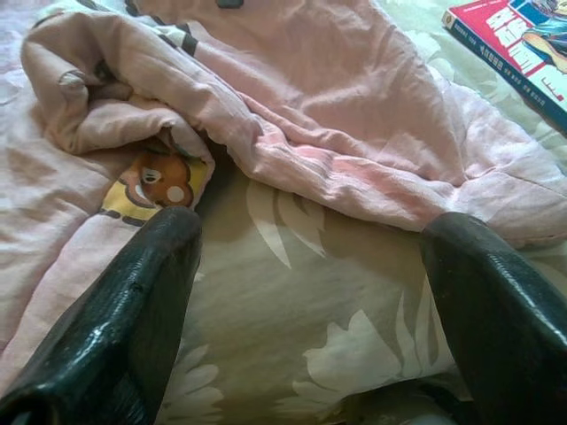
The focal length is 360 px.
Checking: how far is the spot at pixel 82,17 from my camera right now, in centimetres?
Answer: roughly 18.4 cm
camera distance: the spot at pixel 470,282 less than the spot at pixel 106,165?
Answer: yes
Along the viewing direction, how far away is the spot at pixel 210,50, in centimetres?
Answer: roughly 23.9 cm
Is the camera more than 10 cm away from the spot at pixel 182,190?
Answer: yes
